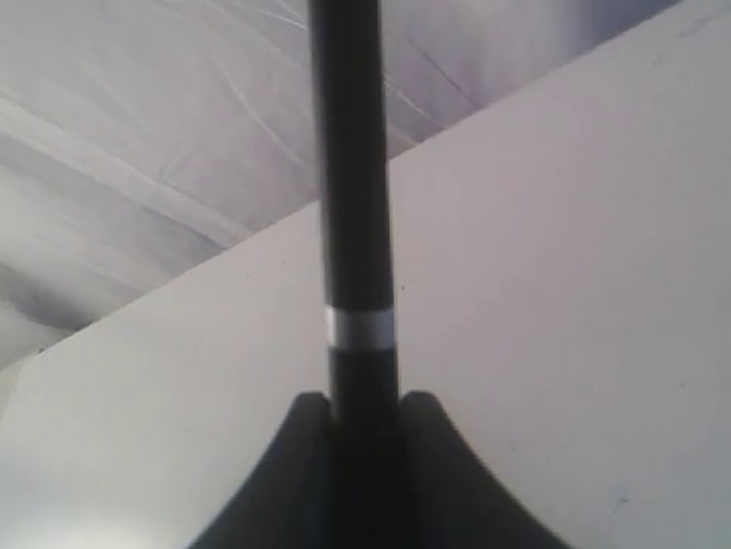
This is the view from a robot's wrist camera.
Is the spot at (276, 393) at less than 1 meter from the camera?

yes

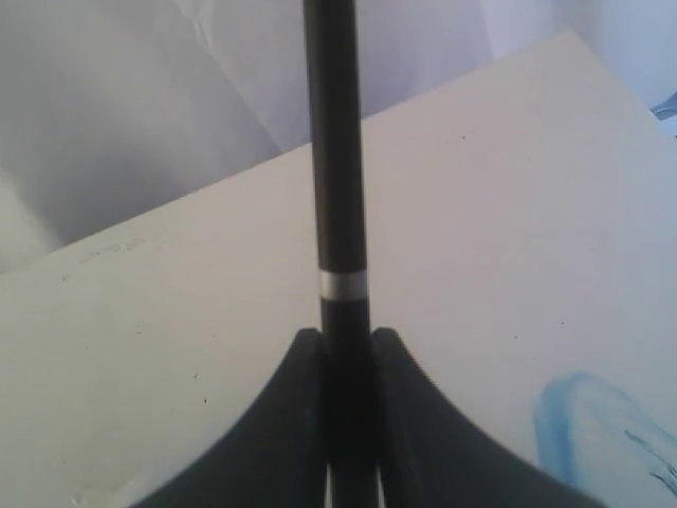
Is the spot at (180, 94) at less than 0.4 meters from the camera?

no

